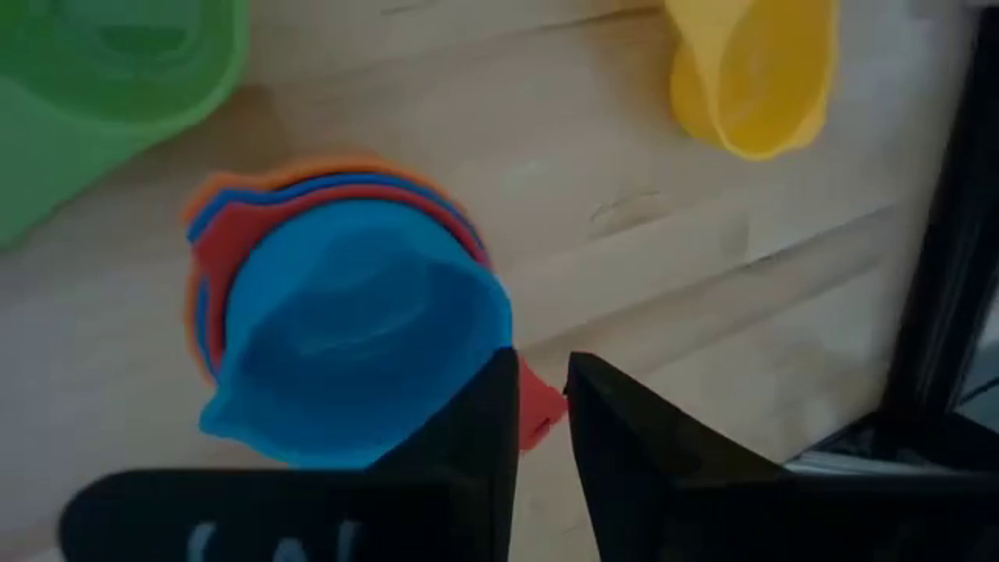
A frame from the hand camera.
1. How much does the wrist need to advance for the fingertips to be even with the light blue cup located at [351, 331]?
1.5 inches.
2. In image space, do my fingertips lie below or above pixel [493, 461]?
Above.
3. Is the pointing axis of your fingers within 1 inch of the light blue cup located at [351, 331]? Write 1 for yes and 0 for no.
0
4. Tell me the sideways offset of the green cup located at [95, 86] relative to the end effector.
Left by 4.4 inches.
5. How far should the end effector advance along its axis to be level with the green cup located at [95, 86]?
1.5 inches.
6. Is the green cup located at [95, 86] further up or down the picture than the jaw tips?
Up.
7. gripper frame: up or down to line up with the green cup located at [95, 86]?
Up.
